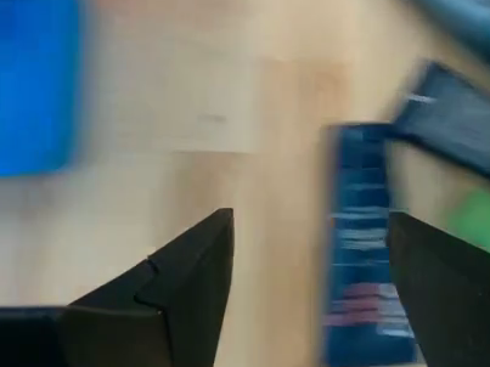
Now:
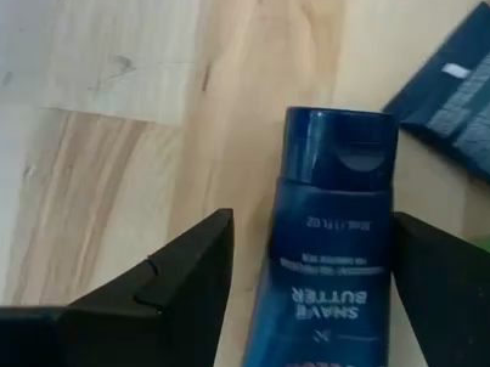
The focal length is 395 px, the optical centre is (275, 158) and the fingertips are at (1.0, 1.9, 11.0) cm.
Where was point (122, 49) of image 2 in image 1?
[215, 110]
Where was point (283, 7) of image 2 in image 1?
[312, 78]
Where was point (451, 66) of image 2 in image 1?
[421, 97]
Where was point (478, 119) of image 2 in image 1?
[439, 125]
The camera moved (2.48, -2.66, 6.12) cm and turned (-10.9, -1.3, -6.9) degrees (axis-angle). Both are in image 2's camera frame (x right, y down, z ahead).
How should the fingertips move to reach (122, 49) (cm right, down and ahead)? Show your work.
Same point in image 1: (215, 110)
Lens distortion: small
Corrected for the turn = (215, 110) rotated by (10.9, 1.3, 6.9) degrees = (233, 25)
Shift in x = 233 - 122 = 111 px
Pixels from centre = 233 - 275 = -42 px
Depth = (focal length * move right - pixels from centre * move ahead) / shift = (395 * 2.48 - (-42) * 6.12) / 111 = (979.6 - (-257.04)) / 111 = 1236.64 / 111 = 11.1 cm
Right of the camera = (x - centre x) * depth / focal length = (122 - 275) * 11.1 / 395 = -4.3 cm
Down from the camera = (y - centre y) * depth / focal length = (49 - 158) * 11.1 / 395 = -3.1 cm
Offset = (right, down, depth) - fingertips = (-4.3, -3.1, 11.1) - (1.0, 1.9, 11.0) = (-5.3, -5.0, 0.1) cm
Between the fingers? no
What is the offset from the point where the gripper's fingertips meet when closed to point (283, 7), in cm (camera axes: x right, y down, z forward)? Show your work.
Same point in image 1: (312, 78)
Lens distortion: small
Corrected for the turn = (312, 78) rotated by (10.9, 1.3, 6.9) degrees = (338, 2)
Shift in x = 338 - 283 = 55 px
Pixels from centre = 338 - 275 = 63 px
Depth = (focal length * move right - pixels from centre * move ahead) / shift = (395 * 2.48 - 63 * 6.12) / 55 = (979.6 - 385.56) / 55 = 594.04 / 55 = 10.8 cm
Right of the camera = (x - centre x) * depth / focal length = (283 - 275) * 10.8 / 395 = 0.2 cm
Down from the camera = (y - centre y) * depth / focal length = (7 - 158) * 10.8 / 395 = -4.1 cm
Offset = (right, down, depth) - fingertips = (0.2, -4.1, 10.8) - (1.0, 1.9, 11.0) = (-0.8, -6.0, -0.2) cm
Between the fingers? no
